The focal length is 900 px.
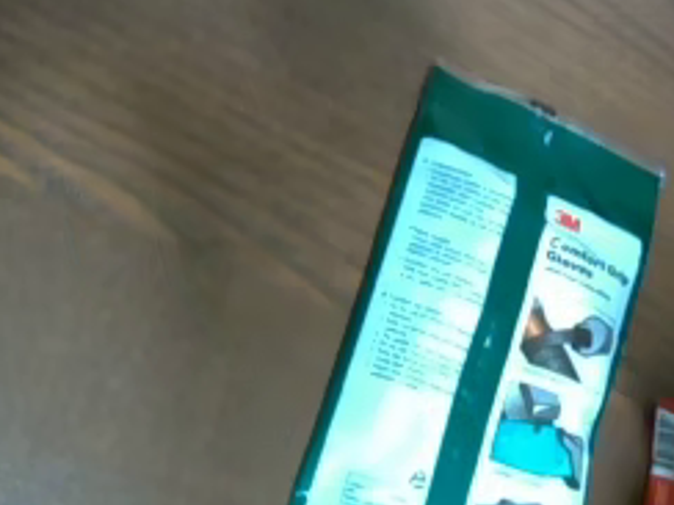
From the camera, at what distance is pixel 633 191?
455 millimetres

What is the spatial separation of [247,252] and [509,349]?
0.127m

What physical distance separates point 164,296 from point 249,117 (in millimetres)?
90

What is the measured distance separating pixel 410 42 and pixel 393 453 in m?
0.198

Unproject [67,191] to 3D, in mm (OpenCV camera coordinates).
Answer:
(-110, -25, 383)

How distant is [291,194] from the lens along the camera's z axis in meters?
0.409

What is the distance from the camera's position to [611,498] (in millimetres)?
423

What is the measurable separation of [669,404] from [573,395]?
0.065 m

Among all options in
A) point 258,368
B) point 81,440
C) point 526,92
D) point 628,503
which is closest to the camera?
point 81,440

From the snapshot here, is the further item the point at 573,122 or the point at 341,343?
the point at 573,122

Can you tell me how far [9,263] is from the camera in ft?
1.217

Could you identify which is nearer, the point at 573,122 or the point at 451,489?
the point at 451,489

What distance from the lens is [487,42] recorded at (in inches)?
17.80

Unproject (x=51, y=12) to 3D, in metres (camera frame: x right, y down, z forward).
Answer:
(-0.120, -0.102, 0.395)

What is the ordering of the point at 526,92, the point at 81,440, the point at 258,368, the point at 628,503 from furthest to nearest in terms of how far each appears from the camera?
the point at 526,92 > the point at 628,503 > the point at 258,368 > the point at 81,440

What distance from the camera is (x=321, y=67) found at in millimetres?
424

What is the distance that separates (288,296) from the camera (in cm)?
39.9

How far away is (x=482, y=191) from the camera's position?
425 mm

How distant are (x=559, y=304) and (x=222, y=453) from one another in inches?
6.68

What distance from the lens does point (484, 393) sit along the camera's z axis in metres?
0.402

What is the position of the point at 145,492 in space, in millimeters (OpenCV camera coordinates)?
(-76, 96, 367)

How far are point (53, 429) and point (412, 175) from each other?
189mm
